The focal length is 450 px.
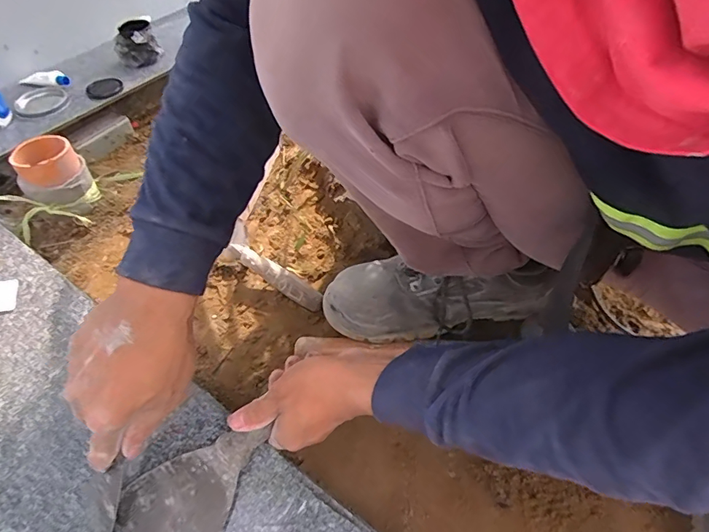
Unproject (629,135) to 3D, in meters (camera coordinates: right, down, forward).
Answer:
(0.108, -0.051, 0.184)

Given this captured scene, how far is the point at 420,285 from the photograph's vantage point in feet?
1.72

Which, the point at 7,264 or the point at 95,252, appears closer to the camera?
the point at 7,264

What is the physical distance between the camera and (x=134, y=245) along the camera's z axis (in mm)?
300

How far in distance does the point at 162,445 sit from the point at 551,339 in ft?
1.10

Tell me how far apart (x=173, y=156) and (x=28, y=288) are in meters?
0.36

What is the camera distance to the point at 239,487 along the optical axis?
1.213 feet

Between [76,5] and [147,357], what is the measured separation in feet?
3.02

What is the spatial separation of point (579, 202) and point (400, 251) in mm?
145

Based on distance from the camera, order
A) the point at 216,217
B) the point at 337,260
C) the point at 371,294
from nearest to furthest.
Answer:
the point at 216,217, the point at 371,294, the point at 337,260

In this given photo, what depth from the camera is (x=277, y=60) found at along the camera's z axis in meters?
0.21

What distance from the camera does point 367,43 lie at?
0.648 feet

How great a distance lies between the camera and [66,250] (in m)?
0.67

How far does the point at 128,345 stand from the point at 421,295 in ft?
1.07

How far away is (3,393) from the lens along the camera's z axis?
421mm

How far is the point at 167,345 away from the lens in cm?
30.0

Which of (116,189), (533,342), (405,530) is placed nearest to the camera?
(533,342)

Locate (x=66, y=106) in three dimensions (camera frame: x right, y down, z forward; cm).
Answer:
(-51.7, -28.6, 77.5)

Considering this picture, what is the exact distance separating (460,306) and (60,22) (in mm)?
950

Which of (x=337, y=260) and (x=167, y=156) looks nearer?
(x=167, y=156)

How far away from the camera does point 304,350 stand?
540 millimetres

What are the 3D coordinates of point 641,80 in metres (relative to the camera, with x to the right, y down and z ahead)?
(0.093, -0.060, 0.151)

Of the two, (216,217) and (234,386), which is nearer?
(216,217)
